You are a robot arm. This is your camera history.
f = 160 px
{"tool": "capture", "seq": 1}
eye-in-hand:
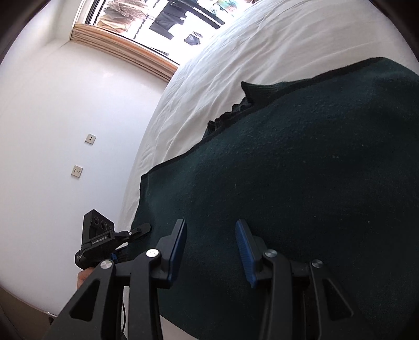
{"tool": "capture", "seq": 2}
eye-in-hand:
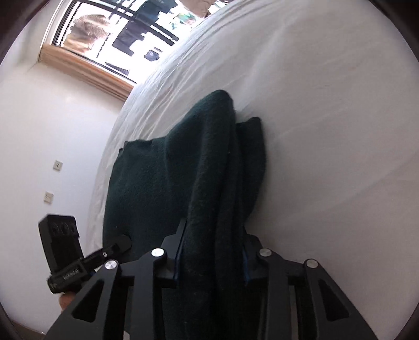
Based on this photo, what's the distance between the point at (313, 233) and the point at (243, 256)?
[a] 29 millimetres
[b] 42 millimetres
[b] 42 millimetres
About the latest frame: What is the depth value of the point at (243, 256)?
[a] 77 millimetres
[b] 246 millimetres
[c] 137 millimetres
[a] 77 millimetres
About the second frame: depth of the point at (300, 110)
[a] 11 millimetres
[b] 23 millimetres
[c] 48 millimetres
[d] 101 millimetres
[d] 101 millimetres
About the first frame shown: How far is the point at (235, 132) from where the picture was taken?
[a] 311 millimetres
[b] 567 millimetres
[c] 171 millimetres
[c] 171 millimetres
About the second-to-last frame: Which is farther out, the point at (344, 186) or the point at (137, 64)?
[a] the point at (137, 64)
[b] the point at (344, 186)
[a] the point at (137, 64)
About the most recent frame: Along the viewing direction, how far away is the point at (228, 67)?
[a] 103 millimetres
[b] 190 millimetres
[b] 190 millimetres
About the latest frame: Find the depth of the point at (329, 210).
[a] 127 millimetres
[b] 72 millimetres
[b] 72 millimetres
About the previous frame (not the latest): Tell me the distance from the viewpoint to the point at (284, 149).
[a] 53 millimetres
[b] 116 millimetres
[b] 116 millimetres
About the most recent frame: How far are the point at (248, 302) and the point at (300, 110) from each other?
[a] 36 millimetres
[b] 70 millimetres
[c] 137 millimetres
[c] 137 millimetres
